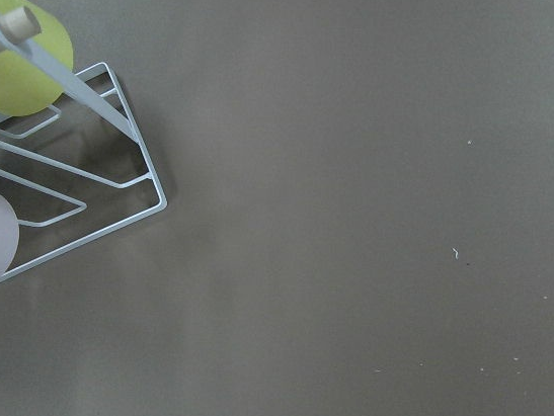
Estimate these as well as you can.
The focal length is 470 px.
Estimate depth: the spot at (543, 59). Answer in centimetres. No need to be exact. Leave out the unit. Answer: 37
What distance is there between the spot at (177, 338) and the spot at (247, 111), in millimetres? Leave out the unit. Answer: 187
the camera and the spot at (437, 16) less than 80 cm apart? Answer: yes
